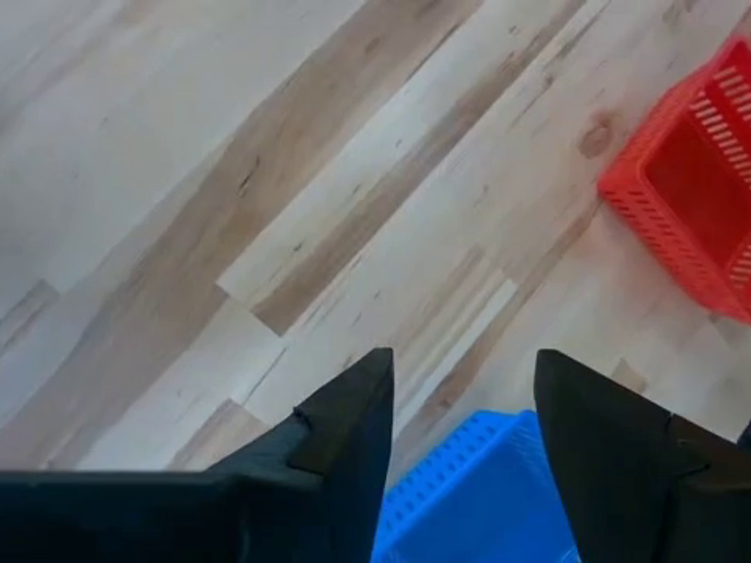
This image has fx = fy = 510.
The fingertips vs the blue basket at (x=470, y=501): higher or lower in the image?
higher

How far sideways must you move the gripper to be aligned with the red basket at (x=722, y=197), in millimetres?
203 millimetres to the right

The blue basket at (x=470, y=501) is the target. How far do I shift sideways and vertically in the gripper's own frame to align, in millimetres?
16 millimetres to the right, 178 millimetres down

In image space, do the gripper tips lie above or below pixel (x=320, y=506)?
above

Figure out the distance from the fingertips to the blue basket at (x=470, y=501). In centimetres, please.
23.6 centimetres

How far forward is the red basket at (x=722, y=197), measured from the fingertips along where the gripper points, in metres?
0.270 metres

